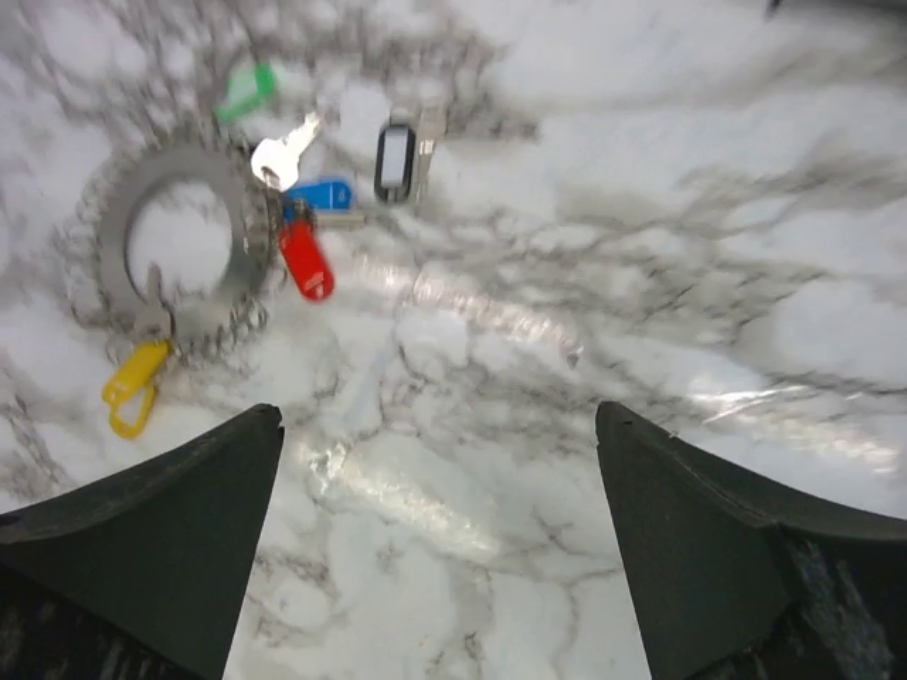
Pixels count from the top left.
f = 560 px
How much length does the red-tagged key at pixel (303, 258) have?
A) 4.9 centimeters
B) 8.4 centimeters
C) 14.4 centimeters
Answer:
A
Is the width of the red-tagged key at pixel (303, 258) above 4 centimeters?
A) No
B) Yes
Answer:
A
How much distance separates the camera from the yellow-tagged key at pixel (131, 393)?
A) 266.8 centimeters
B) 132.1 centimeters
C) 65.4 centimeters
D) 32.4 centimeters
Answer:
D
